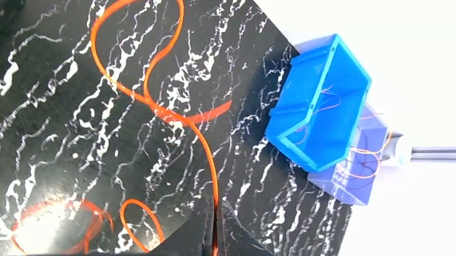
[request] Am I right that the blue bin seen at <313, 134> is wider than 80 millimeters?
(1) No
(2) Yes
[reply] 2
